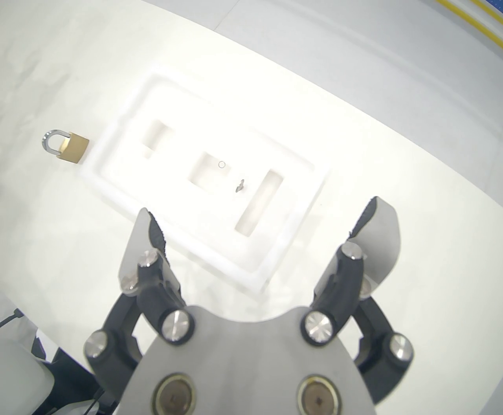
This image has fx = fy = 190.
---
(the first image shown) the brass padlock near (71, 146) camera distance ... 27.5 centimeters
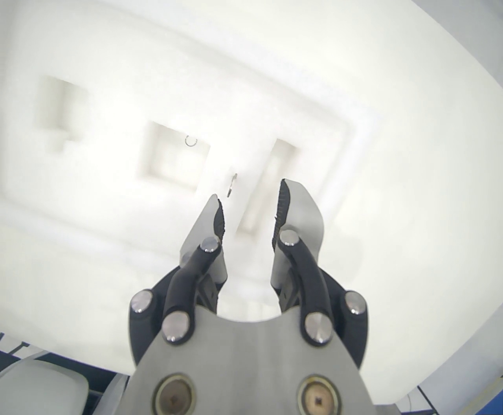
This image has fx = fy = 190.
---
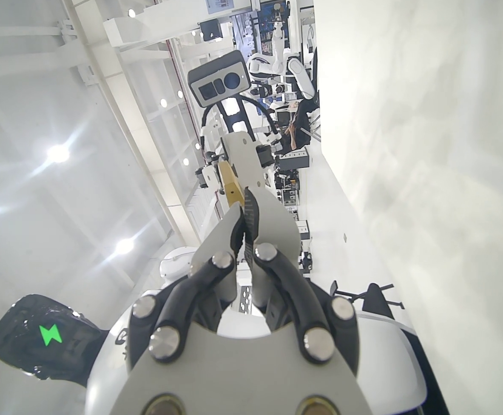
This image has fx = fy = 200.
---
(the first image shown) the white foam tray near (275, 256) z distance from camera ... 26.8 centimeters
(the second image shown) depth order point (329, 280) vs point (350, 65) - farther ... Point (350, 65)
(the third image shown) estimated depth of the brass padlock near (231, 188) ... 15.5 centimeters
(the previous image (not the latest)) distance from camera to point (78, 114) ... 14.1 centimeters
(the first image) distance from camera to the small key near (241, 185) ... 27.6 centimeters
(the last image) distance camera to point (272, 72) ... 212.4 centimeters
